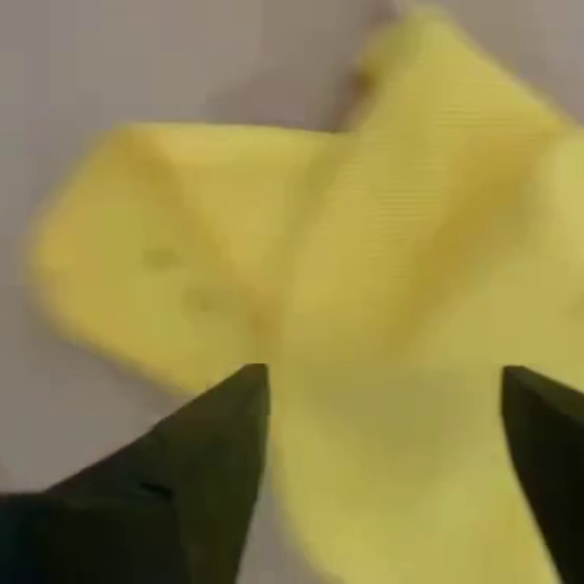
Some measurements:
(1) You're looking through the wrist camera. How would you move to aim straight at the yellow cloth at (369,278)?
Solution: Left by 0.1 centimeters; up by 0.0 centimeters.
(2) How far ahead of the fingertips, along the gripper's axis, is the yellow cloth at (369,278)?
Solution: 6.5 centimeters.
